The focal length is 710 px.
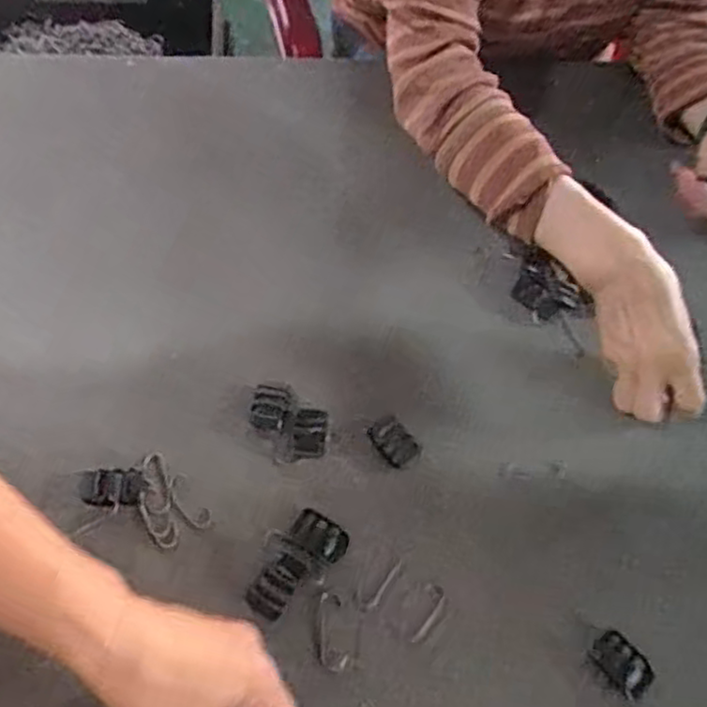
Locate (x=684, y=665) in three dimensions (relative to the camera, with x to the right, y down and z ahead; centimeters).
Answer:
(20.5, 19.4, 44.0)

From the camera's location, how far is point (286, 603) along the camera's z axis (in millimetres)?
443

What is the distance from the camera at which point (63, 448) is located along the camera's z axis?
47.2 centimetres

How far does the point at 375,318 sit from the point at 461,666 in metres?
0.265

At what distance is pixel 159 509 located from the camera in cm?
46.7

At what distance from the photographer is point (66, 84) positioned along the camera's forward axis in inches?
28.38

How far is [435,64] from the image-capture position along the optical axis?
55.3 cm

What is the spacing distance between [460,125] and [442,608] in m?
0.359

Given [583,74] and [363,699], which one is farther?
[583,74]

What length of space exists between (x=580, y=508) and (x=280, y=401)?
0.224 m

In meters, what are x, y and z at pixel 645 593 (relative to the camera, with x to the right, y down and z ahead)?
(0.190, 0.156, 0.461)

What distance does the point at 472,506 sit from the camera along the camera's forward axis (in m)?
0.485

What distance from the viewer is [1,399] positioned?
483 mm

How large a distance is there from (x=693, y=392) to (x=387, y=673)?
288mm

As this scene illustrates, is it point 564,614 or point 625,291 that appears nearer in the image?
point 564,614

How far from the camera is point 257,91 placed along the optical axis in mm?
685

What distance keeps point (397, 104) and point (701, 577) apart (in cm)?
42.2

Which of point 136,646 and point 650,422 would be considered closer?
point 136,646

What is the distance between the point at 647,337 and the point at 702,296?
11.6 cm

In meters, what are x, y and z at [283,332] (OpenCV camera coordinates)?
(-0.057, -0.017, 0.574)

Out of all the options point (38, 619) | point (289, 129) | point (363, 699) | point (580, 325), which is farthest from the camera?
point (289, 129)

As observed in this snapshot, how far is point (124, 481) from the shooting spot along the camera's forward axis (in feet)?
1.543

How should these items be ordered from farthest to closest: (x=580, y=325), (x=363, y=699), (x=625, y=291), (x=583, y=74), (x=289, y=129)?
(x=583, y=74), (x=289, y=129), (x=580, y=325), (x=625, y=291), (x=363, y=699)
